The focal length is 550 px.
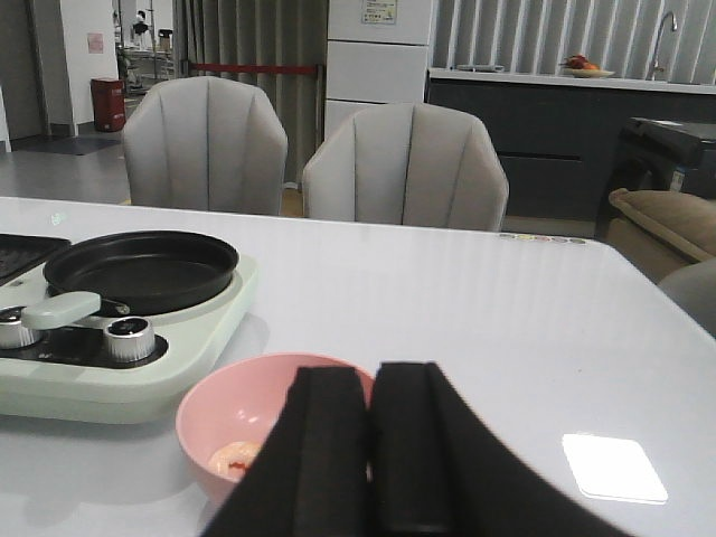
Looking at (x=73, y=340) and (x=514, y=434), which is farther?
(x=514, y=434)

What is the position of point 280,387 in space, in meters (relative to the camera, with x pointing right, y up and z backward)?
(-0.053, -0.094, -0.394)

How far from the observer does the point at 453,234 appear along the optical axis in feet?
2.92

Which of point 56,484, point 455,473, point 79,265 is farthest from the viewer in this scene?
point 79,265

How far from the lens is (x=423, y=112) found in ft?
4.45

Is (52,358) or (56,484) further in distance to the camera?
(52,358)

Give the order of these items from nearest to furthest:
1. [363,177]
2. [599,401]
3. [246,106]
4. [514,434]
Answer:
[514,434]
[599,401]
[363,177]
[246,106]

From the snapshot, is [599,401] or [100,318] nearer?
[100,318]

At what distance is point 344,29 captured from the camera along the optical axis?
122.67 inches

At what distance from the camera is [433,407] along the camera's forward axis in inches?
3.88

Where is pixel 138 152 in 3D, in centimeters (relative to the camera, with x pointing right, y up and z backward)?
(-64.6, 30.7, -165.1)

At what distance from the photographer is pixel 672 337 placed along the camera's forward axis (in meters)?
0.60

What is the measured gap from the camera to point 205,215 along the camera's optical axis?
2.983 ft

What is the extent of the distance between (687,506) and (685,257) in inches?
42.72

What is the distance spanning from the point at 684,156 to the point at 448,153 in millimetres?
856

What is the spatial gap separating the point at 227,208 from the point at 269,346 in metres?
1.36

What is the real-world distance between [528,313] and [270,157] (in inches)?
48.32

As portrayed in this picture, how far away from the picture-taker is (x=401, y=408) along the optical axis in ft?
0.33

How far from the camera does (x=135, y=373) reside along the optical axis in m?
0.37

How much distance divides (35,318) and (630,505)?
0.40m

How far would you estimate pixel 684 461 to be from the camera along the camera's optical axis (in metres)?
0.41

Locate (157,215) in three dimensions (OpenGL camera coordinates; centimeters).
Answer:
(-32.0, 6.5, -89.5)

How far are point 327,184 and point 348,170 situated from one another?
0.225 feet
